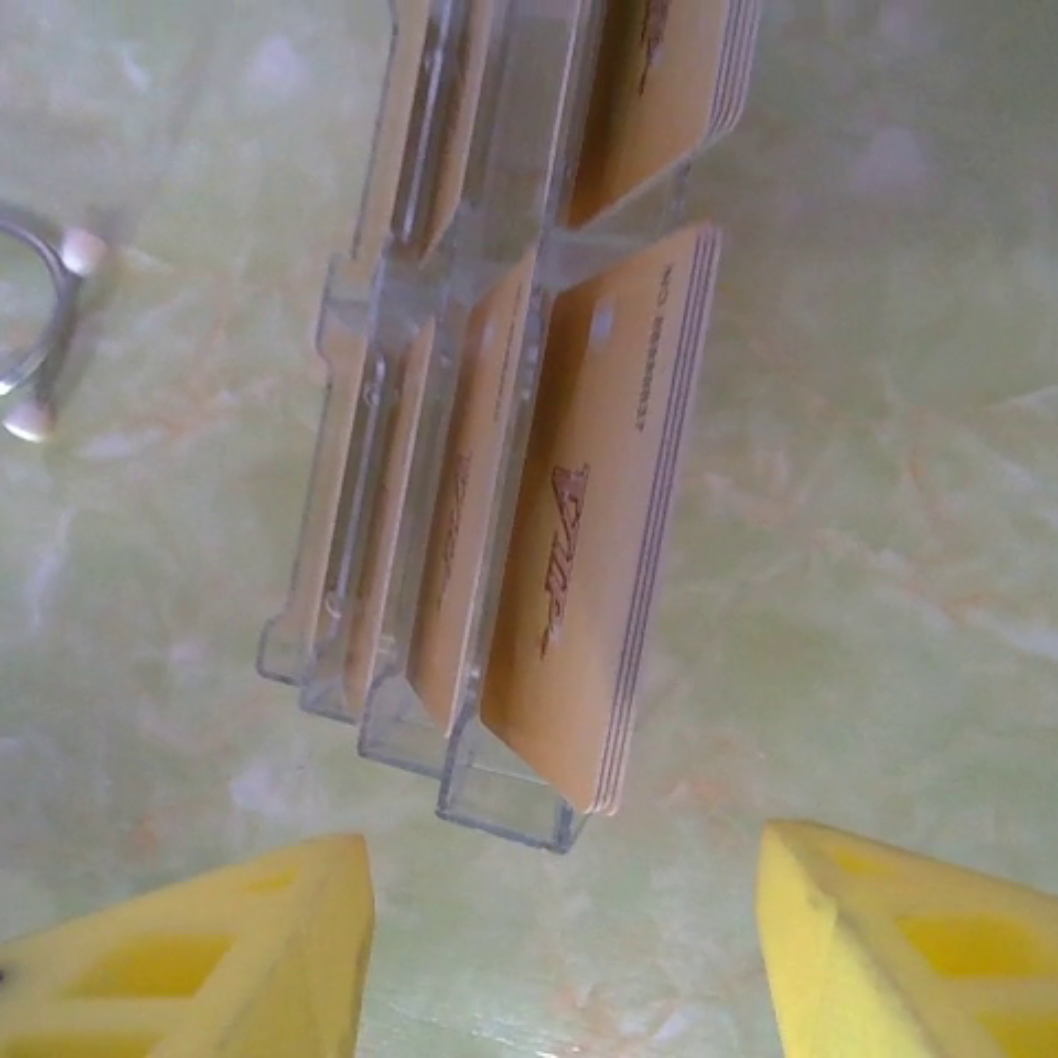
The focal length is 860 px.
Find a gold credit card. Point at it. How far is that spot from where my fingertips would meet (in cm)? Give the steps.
Where the fingertips would meet: at (562, 866), depth: about 9.3 cm
Gold credit card: at (631, 329), depth: about 13.4 cm
Ahead = object depth - fingertip depth = 13.4 - 9.3 = 4.1 cm
Right of the fingertips: about 1.2 cm
Down from the fingertips: about -6.8 cm
Distance = sqrt(ahead^2 + right^2 + down^2) = sqrt(4.1^2 + 1.2^2 + (-6.8)^2) = 8.0 cm
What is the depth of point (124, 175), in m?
0.274
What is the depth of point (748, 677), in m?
0.227
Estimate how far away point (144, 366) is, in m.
0.269
